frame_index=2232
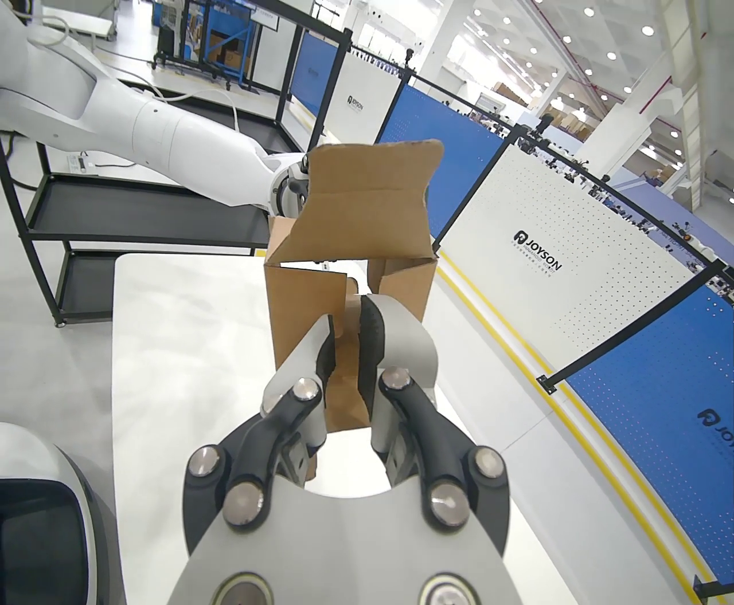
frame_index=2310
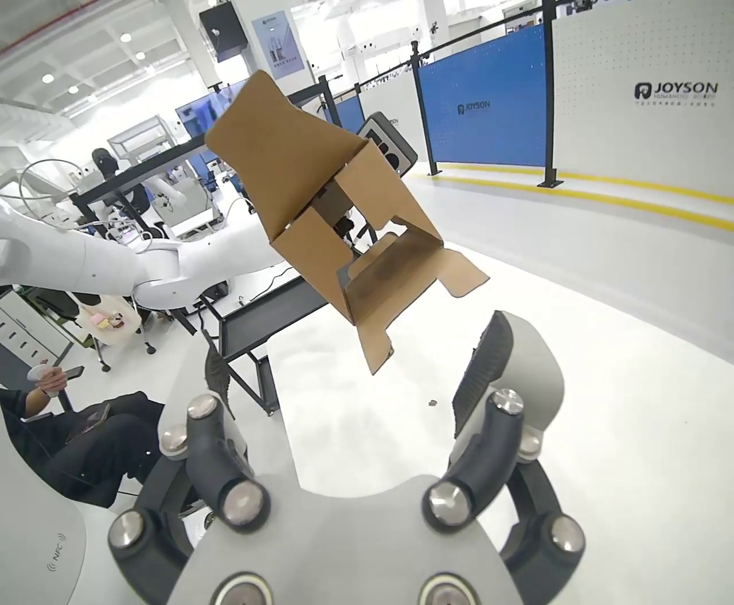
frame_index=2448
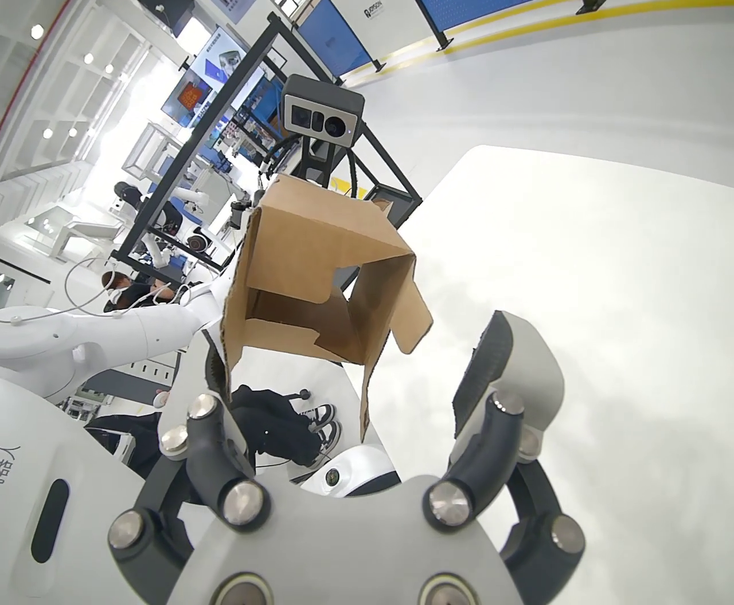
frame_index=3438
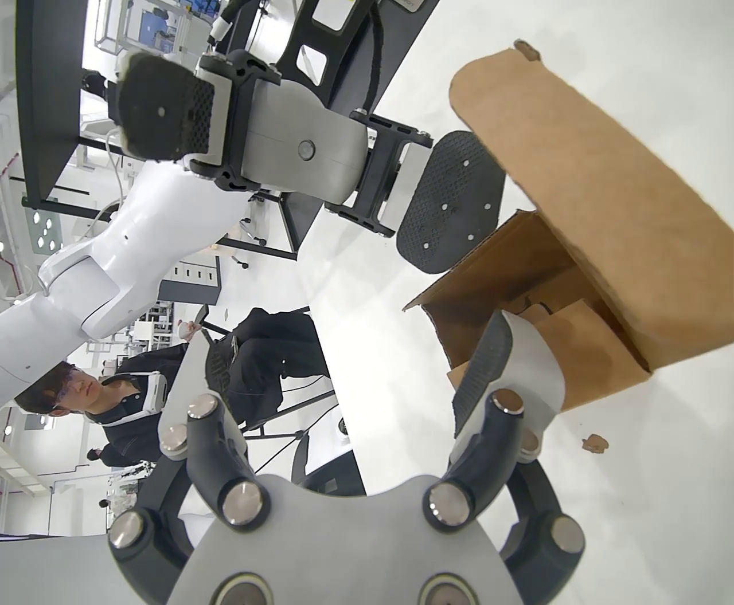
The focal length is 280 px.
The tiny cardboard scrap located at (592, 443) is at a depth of 0.16 metres.
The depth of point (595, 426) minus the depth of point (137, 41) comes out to -2.81 metres.
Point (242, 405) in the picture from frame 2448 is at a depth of 1.01 metres.
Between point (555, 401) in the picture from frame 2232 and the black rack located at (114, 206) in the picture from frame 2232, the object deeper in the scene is point (555, 401) in the picture from frame 2232.
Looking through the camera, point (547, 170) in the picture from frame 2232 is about 1.68 metres away.
